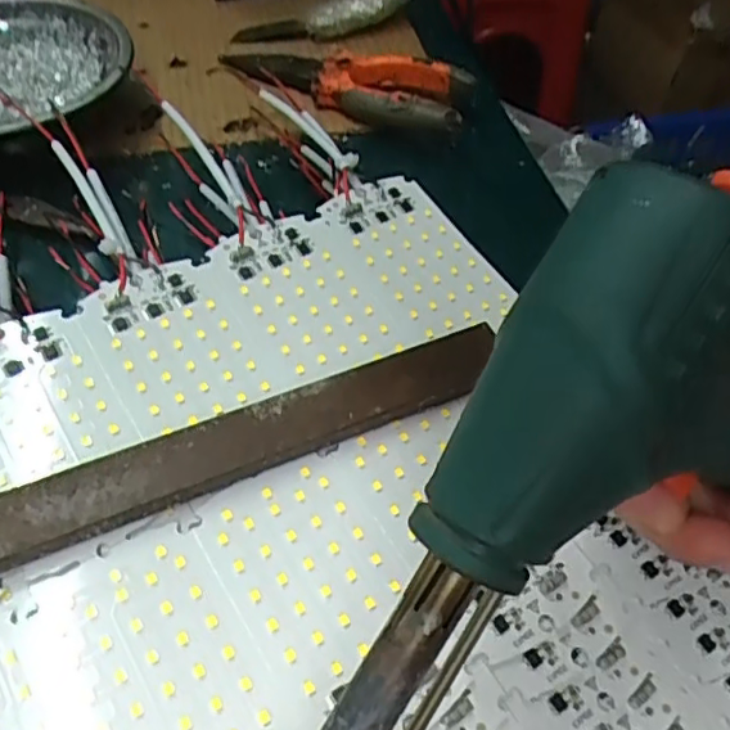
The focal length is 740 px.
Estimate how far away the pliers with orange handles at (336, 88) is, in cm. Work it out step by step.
Endpoints: (219, 61), (475, 91)
Physical size ≈ 14.7 cm
Size in the image = √((475 - 219)² + (91 - 61)²) = 258 px
Depth = focal length × physical size / size in the image = 740 × 14.7 / 258 = 42.2 cm
